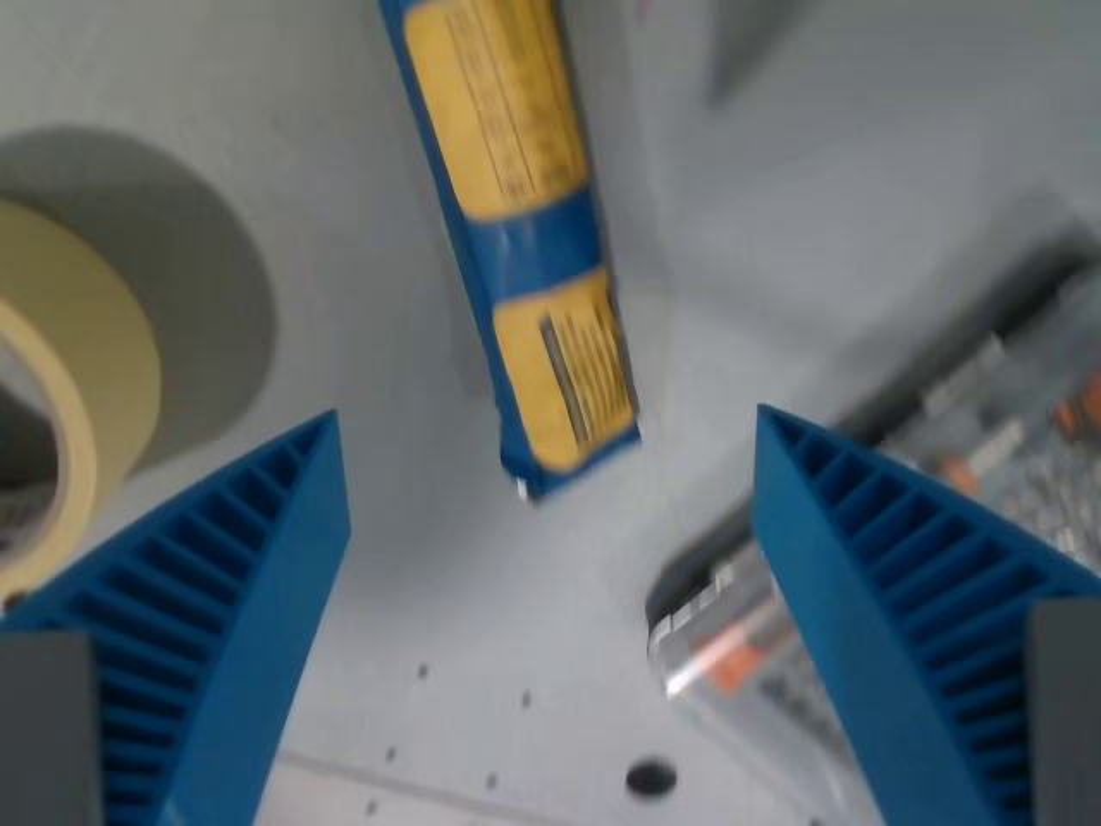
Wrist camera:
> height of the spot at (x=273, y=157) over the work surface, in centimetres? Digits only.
0.0
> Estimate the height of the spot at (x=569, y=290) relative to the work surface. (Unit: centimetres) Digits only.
2.8
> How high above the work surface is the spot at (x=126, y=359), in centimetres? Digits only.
1.9
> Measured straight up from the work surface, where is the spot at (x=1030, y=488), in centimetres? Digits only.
1.7
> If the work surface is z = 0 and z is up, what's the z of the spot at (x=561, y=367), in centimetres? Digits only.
2.8
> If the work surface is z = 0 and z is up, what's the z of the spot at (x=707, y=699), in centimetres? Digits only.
1.9
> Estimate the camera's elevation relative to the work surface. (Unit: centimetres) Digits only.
27.8
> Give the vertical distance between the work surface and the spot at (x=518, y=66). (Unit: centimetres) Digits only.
3.1
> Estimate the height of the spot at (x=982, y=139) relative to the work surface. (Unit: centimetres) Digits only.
0.0
